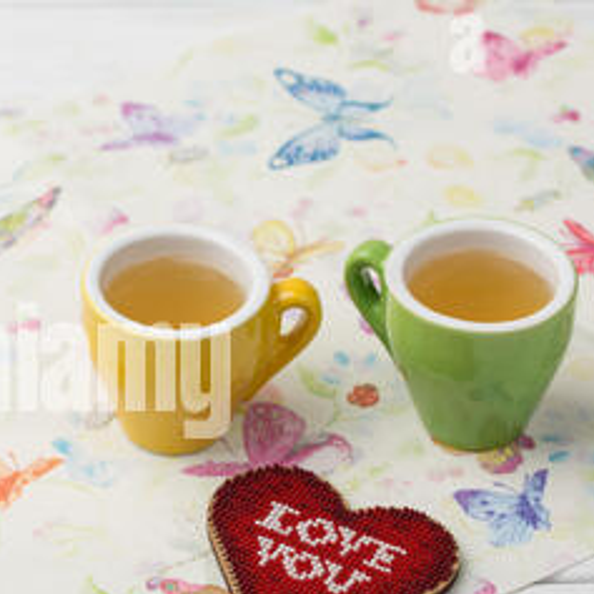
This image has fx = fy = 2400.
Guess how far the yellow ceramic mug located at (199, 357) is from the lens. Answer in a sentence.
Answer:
I'd say 748 millimetres.
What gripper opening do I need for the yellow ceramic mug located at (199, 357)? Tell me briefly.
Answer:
71 millimetres
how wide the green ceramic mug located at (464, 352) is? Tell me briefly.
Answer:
Around 69 millimetres across.
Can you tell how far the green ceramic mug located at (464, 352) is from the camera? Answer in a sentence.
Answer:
The green ceramic mug located at (464, 352) sits about 743 millimetres away.
